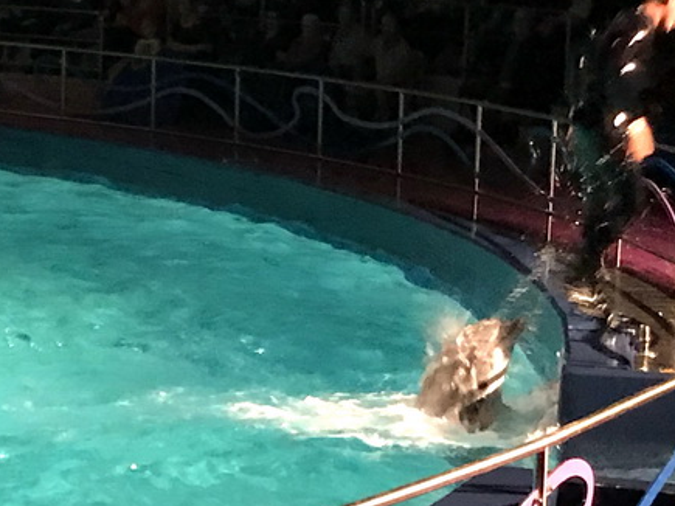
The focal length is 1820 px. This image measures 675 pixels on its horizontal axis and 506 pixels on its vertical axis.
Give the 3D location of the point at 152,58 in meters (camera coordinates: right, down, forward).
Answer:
(-1.55, -1.64, 15.37)

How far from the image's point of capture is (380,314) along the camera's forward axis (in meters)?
11.6

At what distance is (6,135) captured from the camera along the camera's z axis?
1634 centimetres

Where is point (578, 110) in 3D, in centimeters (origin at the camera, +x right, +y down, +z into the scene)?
(112, -66, 854)

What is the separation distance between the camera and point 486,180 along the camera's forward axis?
13.9m

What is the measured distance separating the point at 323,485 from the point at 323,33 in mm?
8726

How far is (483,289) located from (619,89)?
322 cm

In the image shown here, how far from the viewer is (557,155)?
11691mm

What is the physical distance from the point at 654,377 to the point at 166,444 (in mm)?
2683

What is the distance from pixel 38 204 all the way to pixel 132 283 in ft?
9.42

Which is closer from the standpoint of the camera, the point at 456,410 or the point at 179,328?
the point at 456,410

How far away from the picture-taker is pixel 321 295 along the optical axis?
39.7 feet

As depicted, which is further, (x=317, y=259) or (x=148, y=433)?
(x=317, y=259)

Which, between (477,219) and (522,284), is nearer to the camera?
(522,284)

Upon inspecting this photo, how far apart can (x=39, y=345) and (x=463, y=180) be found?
15.0 ft

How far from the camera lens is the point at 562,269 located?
34.5ft

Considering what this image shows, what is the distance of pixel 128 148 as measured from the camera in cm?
1548

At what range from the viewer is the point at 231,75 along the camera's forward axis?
54.2ft

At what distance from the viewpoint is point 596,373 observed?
24.1 feet

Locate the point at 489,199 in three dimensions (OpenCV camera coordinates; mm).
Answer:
(1100, -387, 13236)

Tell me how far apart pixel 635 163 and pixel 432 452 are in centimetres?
168
